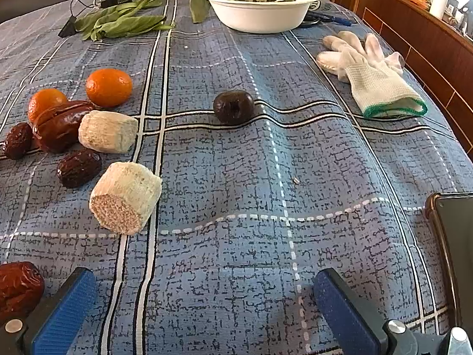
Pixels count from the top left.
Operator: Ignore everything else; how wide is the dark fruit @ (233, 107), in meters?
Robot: Somewhere near 0.027 m.
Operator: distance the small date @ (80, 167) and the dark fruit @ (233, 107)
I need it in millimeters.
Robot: Somewhere around 99 mm.
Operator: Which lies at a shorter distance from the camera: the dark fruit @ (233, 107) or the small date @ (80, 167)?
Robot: The small date, I think.
